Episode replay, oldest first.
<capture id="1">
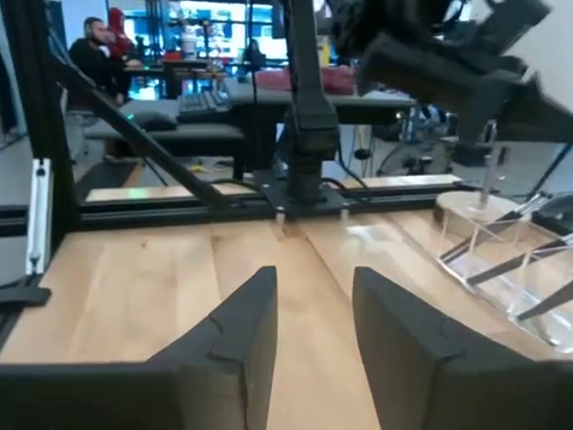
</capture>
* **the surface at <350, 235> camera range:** 58 cm
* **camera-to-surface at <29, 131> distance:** 48 cm
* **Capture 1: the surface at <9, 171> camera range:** 320 cm
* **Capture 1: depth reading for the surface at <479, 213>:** 59 cm
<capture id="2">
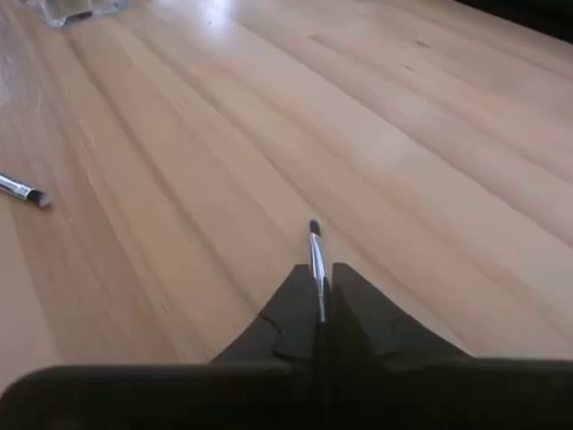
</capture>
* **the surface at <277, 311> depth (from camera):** 8 cm
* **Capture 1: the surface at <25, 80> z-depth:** 46 cm
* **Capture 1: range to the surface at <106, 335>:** 36 cm
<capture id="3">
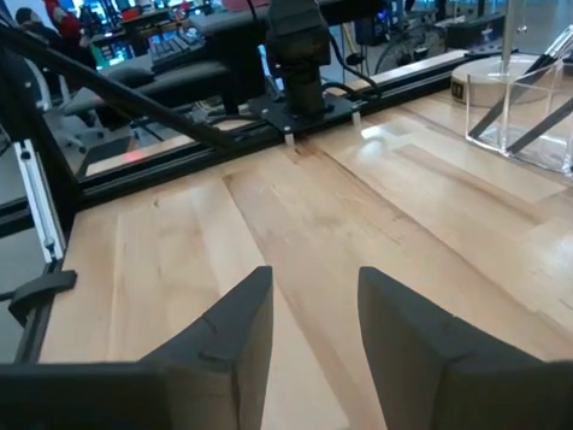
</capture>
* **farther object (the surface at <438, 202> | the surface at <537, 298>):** The surface at <438, 202>
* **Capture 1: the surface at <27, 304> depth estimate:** 39 cm
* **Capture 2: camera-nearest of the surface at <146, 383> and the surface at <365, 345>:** The surface at <146, 383>
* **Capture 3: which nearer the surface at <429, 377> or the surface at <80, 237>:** The surface at <429, 377>
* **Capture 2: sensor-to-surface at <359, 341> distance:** 7 cm
